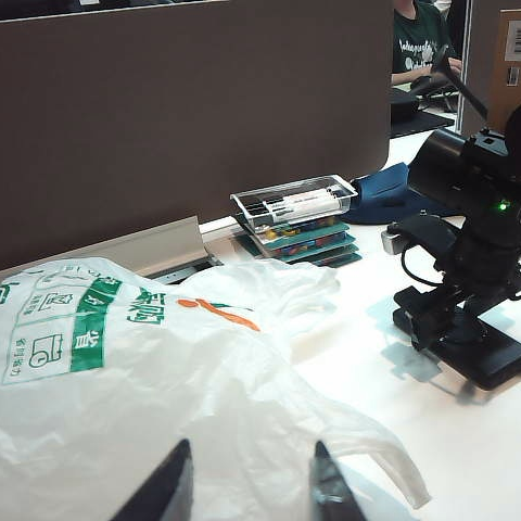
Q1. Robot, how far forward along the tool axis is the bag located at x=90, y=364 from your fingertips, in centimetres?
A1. 19.0 cm.

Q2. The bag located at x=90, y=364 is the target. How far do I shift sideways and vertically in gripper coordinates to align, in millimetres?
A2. Left 132 mm, then down 141 mm.

